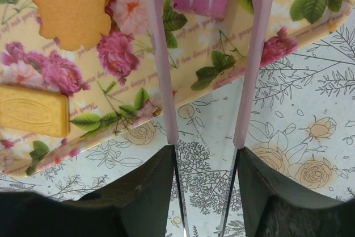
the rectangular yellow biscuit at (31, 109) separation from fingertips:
5.6 inches
